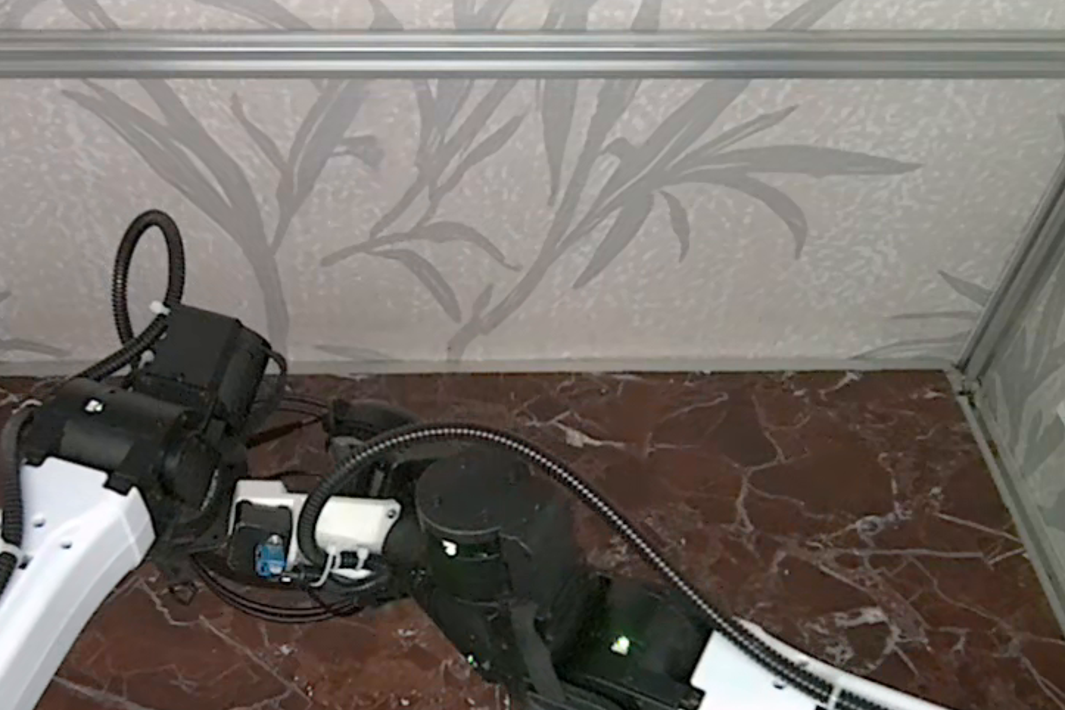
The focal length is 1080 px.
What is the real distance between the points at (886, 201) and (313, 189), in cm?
59.1
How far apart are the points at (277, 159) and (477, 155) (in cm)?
19.8
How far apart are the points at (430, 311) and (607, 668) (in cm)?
75.7
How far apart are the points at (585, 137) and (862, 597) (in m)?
0.522
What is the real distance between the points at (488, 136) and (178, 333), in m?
0.535
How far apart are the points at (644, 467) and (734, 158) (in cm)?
32.5
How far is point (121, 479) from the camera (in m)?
0.533
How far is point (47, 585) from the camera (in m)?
0.500
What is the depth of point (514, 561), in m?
0.510
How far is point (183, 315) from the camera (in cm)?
63.6
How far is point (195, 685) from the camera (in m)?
0.984
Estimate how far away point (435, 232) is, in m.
1.138
